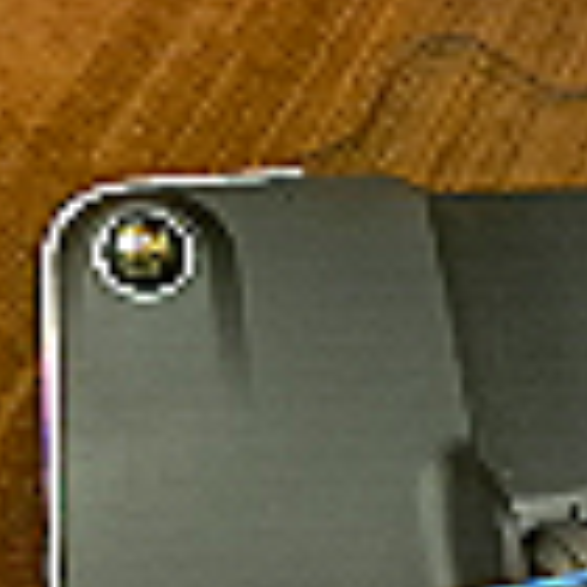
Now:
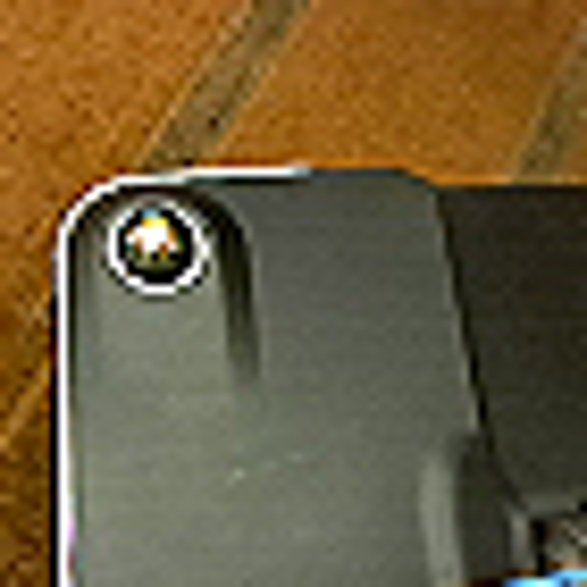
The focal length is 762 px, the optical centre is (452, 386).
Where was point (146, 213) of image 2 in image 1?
[132, 222]
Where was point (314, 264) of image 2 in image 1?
[305, 271]
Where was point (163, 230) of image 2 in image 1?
[151, 239]
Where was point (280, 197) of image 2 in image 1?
[272, 204]
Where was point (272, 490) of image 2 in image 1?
[264, 499]
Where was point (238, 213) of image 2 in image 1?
[230, 222]
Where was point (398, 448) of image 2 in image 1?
[390, 456]
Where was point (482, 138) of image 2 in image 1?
[474, 142]
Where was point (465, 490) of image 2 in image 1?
[457, 497]
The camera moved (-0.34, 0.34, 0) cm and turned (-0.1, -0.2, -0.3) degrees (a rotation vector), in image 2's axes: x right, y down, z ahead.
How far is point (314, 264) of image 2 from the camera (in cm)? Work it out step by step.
Match in image 1: (305, 271)
Lens distortion: small
Without the rotation = (305, 271) rotated by (0.1, 0.2, 0.3) degrees = (308, 269)
Shift in x = 308 - 314 = -6 px, too small to triangulate
Depth by eye ≈ 45.3 cm
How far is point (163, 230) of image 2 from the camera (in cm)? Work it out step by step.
Match in image 1: (151, 239)
Lens distortion: small
Without the rotation = (151, 239) rotated by (0.1, 0.2, 0.3) degrees = (155, 236)
Shift in x = 155 - 163 = -8 px, too small to triangulate
Depth by eye ≈ 42.8 cm
